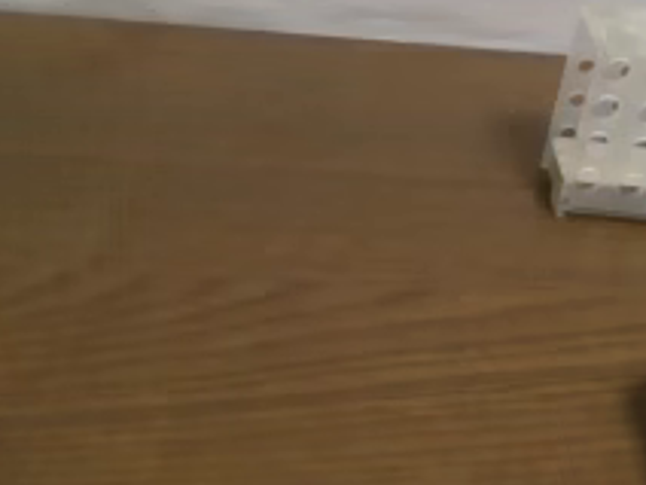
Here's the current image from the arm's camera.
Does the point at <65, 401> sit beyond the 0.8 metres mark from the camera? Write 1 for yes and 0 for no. 0
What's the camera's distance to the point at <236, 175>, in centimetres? 48.1 centimetres
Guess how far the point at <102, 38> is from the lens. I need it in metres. 0.592 metres
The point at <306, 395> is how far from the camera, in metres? 0.361 metres
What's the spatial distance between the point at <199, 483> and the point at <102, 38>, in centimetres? 34.8 centimetres
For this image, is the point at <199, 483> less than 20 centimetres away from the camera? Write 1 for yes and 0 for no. 0
